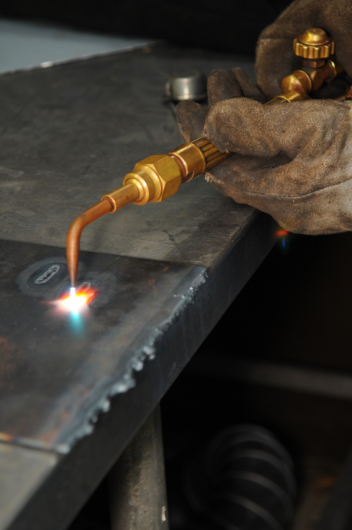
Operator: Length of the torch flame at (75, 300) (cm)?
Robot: 1.9 cm
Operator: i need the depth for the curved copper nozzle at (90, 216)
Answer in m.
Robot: 0.368 m
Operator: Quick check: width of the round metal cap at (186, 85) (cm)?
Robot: 2.3 cm
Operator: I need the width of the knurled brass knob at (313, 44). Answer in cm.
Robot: 2.4 cm
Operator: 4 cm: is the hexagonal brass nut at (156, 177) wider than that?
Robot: No
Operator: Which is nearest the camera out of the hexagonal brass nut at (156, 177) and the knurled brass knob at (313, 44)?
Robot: The hexagonal brass nut
